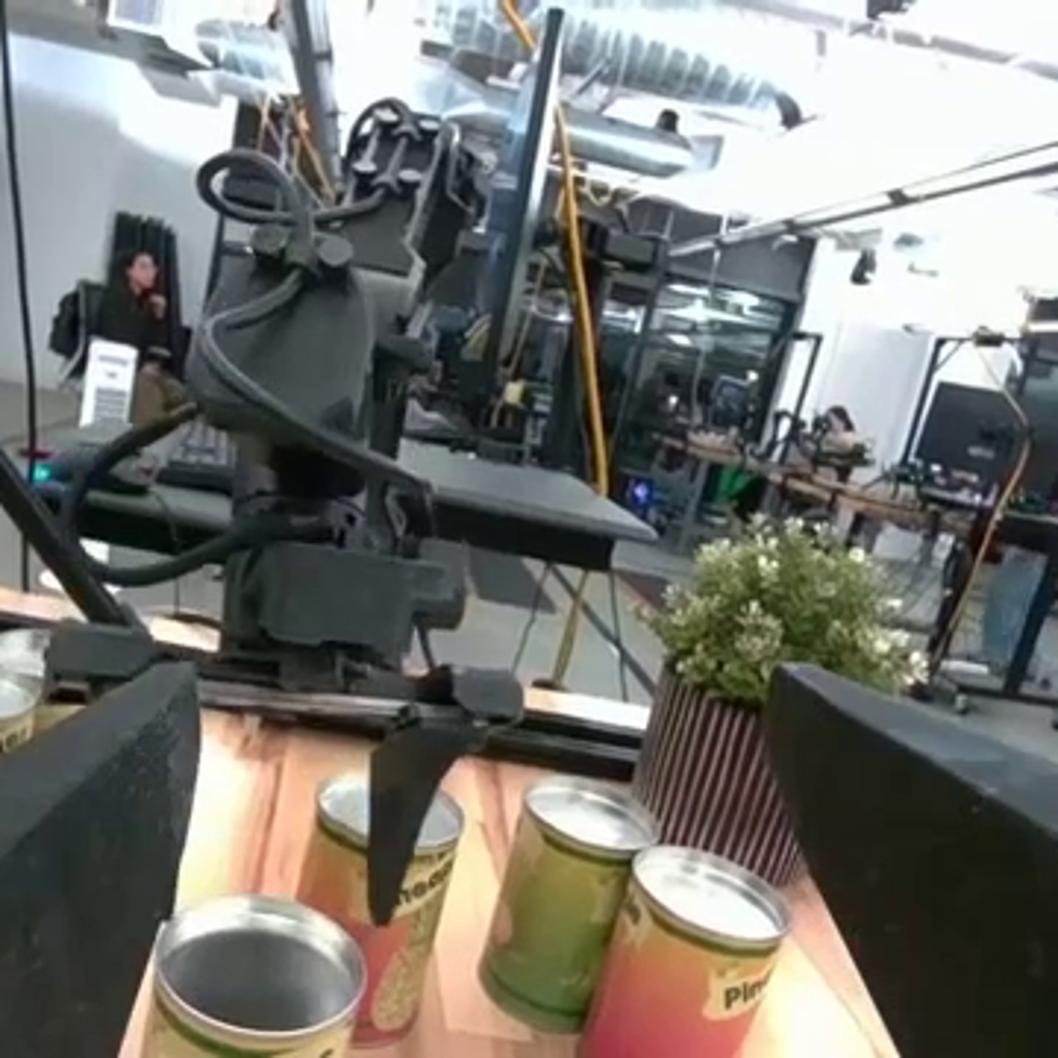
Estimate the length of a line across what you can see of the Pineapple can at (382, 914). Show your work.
Real size ~ 6.2 cm
Edge pixels: (297, 894), (437, 928)
Apparent size = sqrt((437 - 297)**2 + (928 - 894)**2) = 144 px
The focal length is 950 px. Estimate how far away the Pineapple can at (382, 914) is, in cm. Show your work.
Distance from the camera = focal length * real size / apparent size = 950 * 6.2 / 144 = 40.9 cm
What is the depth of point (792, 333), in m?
5.136
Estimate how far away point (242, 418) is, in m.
0.318
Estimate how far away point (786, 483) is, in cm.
483.7
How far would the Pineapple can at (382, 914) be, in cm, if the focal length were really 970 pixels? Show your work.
Distance from the camera = focal length * real size / apparent size = 970 * 6.2 / 144 = 41.8 cm
